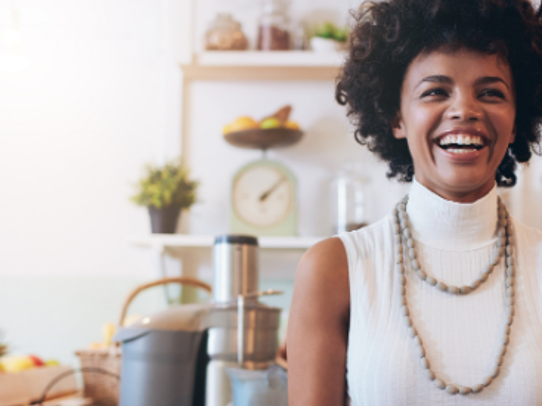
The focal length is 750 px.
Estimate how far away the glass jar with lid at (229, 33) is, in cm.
198.2
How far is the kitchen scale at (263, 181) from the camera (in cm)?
202.5
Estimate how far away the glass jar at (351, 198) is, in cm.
202.5
